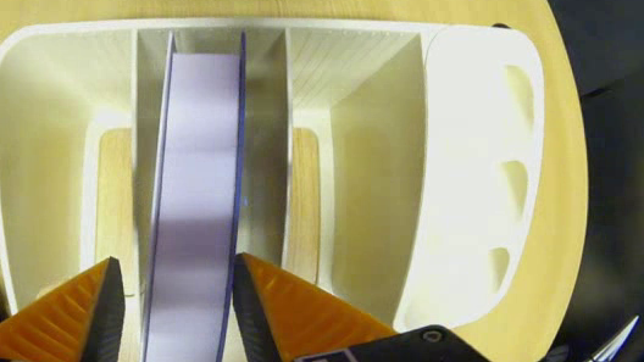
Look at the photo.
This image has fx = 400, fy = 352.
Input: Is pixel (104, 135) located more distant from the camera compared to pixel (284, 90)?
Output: Yes
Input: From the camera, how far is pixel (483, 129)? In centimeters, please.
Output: 23.6 cm
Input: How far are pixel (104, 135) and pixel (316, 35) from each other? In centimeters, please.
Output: 22.5 cm
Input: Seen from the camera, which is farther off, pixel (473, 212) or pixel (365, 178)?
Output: Pixel (365, 178)
